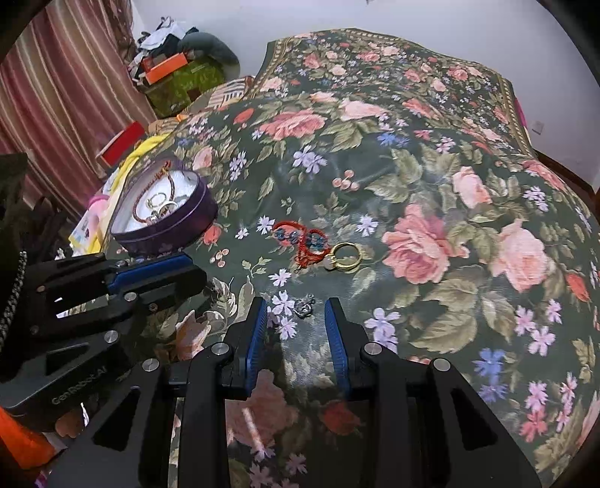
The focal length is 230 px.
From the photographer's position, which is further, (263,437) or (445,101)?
(445,101)

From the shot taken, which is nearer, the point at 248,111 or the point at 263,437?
the point at 263,437

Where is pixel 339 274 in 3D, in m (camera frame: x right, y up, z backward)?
(0.029, -0.016, -0.140)

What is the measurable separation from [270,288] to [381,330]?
71 mm

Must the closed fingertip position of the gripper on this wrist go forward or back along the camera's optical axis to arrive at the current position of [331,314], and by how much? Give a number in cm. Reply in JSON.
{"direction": "back", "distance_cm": 2.3}

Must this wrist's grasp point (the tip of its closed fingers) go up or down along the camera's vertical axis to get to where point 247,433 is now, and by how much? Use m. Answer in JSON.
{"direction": "down", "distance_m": 0.064}

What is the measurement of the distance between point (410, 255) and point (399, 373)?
86mm

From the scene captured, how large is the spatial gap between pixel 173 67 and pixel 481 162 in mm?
1608

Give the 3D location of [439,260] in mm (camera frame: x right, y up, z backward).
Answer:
(87, -7, -117)

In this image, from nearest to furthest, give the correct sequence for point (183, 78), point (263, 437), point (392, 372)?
point (392, 372), point (263, 437), point (183, 78)

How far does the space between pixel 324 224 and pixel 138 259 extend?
0.168 m

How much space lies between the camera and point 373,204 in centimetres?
15.1

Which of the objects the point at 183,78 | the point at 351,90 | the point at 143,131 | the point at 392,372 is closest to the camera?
the point at 392,372

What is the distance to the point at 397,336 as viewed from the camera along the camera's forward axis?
0.104 m

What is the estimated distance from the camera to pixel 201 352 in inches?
2.90

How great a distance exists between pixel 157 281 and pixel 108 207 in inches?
13.07

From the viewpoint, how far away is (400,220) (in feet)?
0.470

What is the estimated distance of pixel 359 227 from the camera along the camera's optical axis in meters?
0.151

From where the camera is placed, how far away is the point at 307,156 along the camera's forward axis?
0.172m

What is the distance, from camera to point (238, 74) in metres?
1.344

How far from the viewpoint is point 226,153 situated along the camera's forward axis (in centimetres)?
21.3

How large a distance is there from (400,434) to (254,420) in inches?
3.50

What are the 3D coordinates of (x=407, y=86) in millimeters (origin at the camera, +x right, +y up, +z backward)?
(248, 348, -363)

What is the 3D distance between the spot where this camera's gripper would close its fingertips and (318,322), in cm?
1.5

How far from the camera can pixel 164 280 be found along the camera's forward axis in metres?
0.110

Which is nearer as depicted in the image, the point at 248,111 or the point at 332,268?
the point at 332,268

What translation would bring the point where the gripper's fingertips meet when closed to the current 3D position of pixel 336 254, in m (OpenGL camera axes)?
(0.027, 0.032, -0.019)
